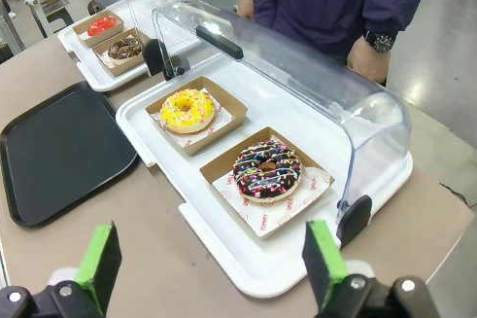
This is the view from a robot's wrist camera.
Question: Please work out how wide the donut at pixel [267, 167] is.
Answer: 8.8 cm

Question: Of the black tray at pixel [64, 148] and the donut at pixel [267, 167], which has the smaller depth?
Answer: the donut

Question: what's the real distance the white display tray at pixel [265, 266] to the donut at pixel [267, 167]
Answer: 13.2 cm

Question: What depth does the camera see the white display tray at pixel [265, 266] at?
Answer: 39.2 cm

